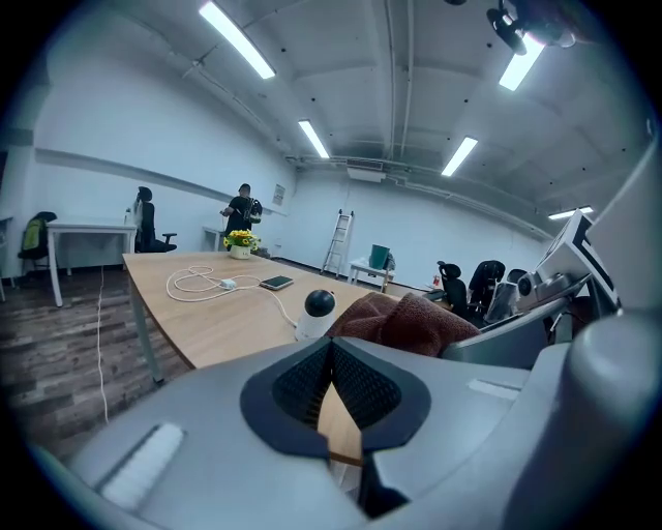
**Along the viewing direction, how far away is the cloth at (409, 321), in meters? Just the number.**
0.10

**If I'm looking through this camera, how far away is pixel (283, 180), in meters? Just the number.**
4.09

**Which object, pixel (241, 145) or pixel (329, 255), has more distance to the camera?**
pixel (329, 255)

